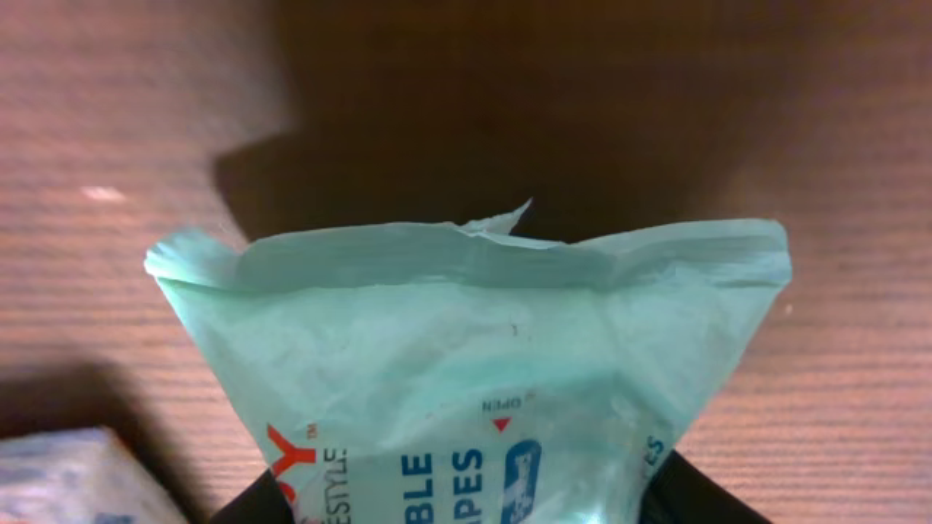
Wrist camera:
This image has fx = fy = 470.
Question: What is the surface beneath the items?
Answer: A brown wood-grain surface

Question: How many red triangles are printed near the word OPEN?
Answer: One red triangle

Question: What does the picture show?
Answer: A pale green plastic packet with printed lettering is seen close up over a brown wood-grain surface, with part of another object at the lower left.

